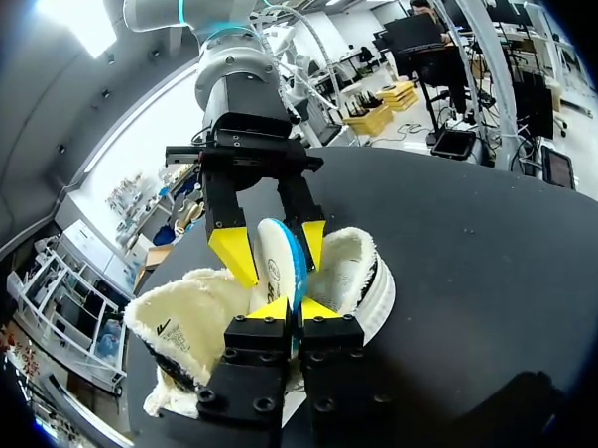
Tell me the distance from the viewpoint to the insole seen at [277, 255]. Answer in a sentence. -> I'd estimate 11.6 cm.
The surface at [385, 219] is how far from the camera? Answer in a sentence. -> Its depth is about 20.3 cm.
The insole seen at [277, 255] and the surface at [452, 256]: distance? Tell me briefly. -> ~13.8 cm
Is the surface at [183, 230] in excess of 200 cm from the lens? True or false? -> false
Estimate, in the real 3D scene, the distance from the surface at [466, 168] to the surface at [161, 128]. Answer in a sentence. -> They're about 492.2 cm apart.
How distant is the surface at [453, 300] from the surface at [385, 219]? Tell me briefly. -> 11.1 cm
